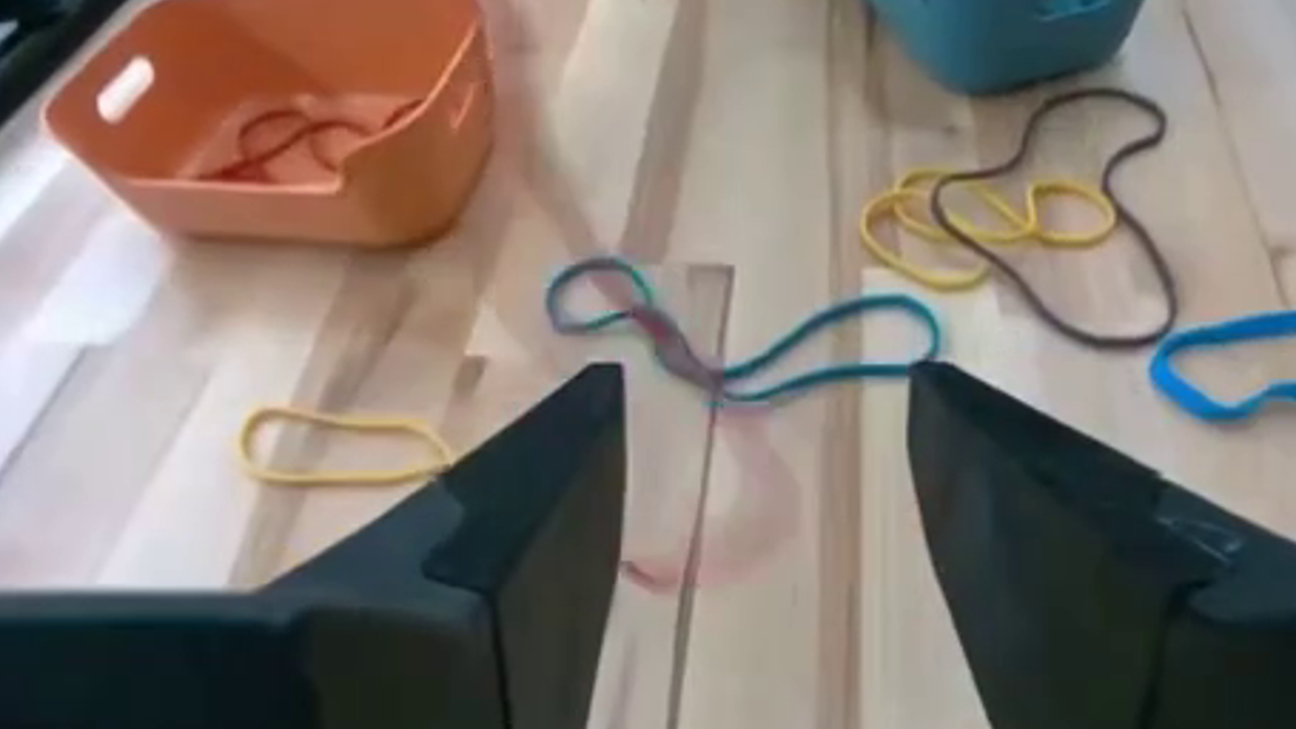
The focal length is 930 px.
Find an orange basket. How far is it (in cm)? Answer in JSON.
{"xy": [274, 115], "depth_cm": 40.6}
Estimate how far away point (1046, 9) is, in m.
0.339
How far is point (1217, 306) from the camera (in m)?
0.289
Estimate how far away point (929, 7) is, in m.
0.353
